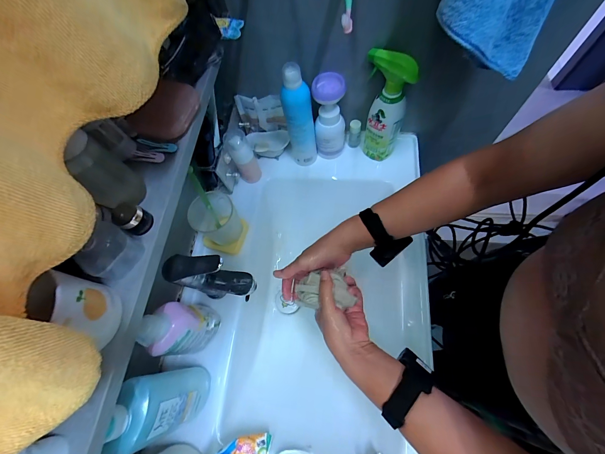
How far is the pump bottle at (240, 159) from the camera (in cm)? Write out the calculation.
Edges: (228, 130), (256, 182)
True span: about 13.3 cm
Apparent span = sqrt((256 - 228)^2 + (182 - 130)^2) = 59 px
Focal length: about 270 px
Distance = focal length * true span / apparent span = 270 * 13.3 / 59 = 60.9 cm
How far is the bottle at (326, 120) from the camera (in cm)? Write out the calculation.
Edges: (328, 71), (328, 158)
True span: about 19.2 cm
Apparent span = 158 - 71 = 87 px
Distance = focal length * true span / apparent span = 270 * 19.2 / 87 = 59.6 cm
